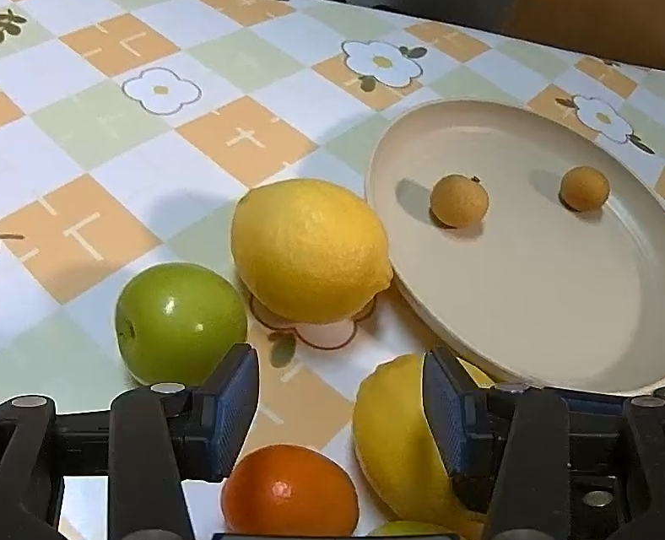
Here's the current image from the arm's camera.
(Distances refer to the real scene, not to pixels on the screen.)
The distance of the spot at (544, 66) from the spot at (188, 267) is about 38 cm.
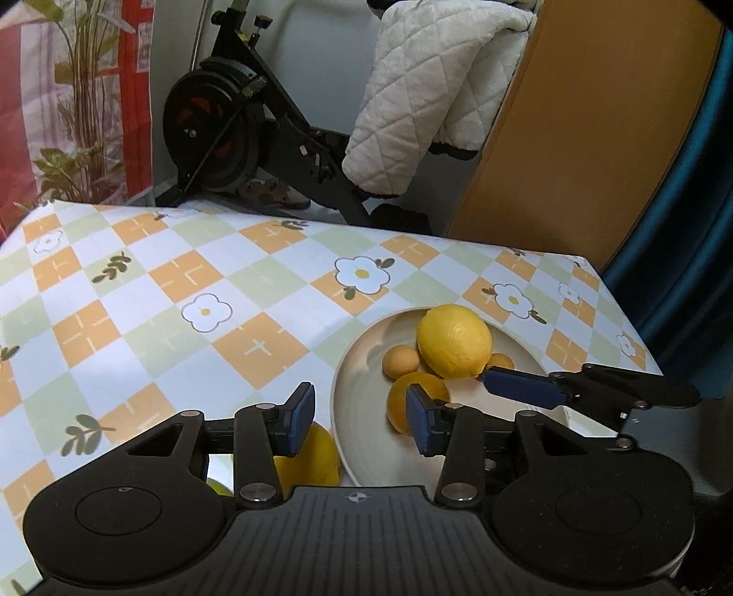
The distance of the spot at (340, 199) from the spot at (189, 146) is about 60 cm.
